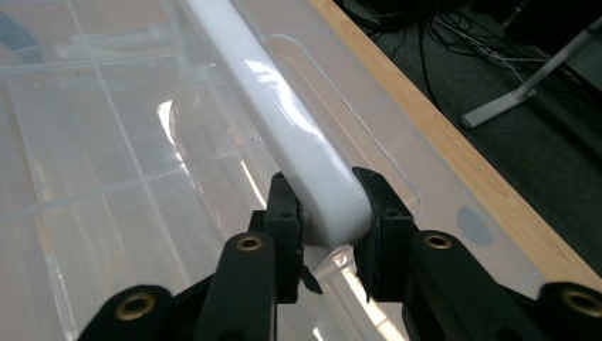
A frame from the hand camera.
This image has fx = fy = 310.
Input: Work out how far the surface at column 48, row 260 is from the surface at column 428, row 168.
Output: 15.6 in
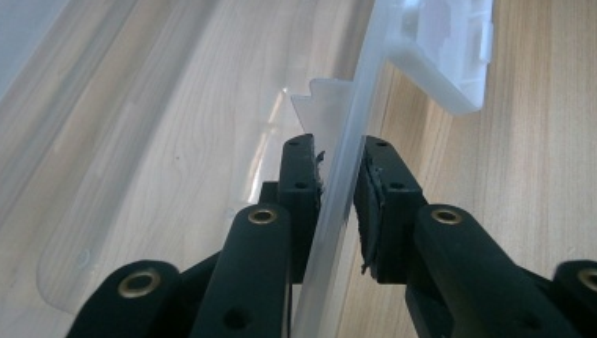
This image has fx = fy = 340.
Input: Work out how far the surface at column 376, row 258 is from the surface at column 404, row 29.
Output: 2.6 in
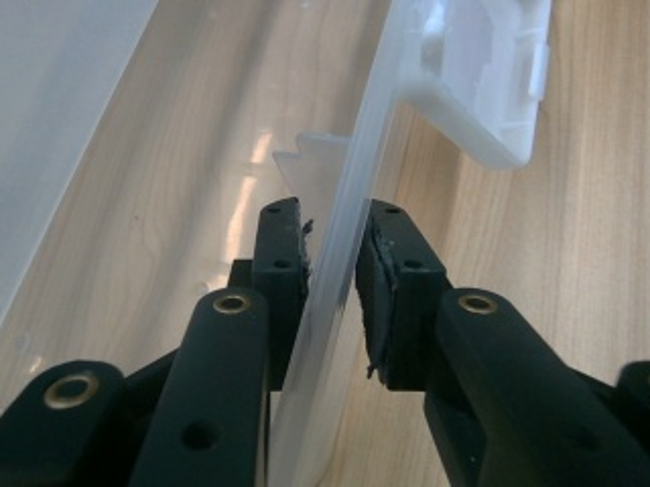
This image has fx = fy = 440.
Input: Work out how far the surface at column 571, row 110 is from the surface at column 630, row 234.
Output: 2.3 in
